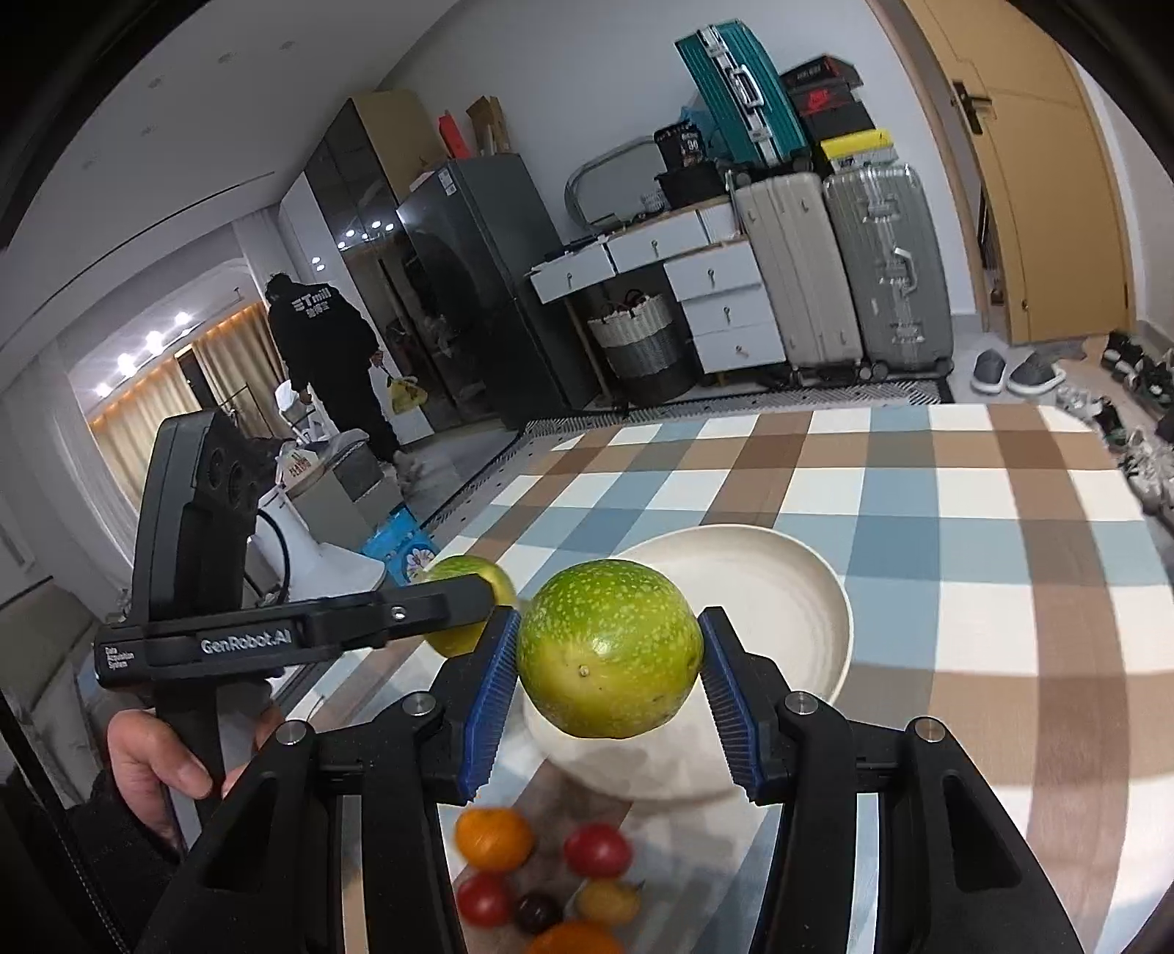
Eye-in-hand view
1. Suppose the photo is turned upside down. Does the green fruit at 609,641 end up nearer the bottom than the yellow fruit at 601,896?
Yes.
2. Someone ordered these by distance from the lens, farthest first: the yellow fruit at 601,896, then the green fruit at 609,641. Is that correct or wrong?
Correct.
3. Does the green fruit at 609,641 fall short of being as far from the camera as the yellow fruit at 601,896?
Yes.
